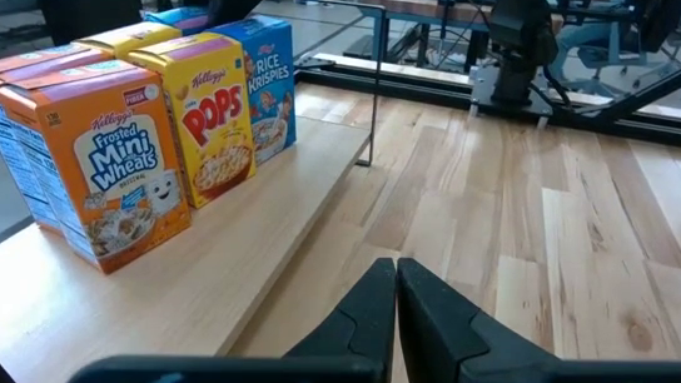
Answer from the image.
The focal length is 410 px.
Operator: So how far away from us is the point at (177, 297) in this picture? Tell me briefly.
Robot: 0.27 m or so.
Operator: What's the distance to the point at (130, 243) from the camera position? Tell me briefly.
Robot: That's 0.29 m.
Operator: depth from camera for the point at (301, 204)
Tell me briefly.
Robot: About 0.36 m.
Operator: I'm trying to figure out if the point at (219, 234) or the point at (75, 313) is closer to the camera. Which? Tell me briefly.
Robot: Looks like the point at (75, 313).
